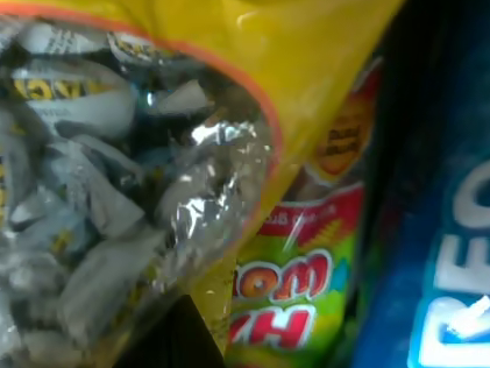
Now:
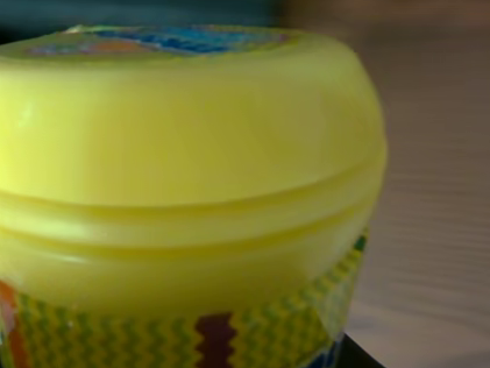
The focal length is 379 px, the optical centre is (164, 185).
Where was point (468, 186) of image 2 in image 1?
out of view
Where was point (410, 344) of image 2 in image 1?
out of view
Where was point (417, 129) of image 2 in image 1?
out of view
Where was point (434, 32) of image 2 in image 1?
out of view
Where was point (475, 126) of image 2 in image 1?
out of view
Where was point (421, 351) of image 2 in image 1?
out of view
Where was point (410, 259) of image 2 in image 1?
out of view
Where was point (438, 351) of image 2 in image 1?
out of view
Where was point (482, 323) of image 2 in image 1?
out of view
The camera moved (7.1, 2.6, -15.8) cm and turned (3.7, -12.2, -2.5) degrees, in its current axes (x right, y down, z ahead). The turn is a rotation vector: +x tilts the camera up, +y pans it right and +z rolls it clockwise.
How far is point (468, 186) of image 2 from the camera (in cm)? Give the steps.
In image 1: out of view, so can't triangulate
Depth ~ 21.4 cm
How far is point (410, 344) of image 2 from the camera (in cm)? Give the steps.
In image 1: out of view, so can't triangulate
Depth ~ 24.4 cm
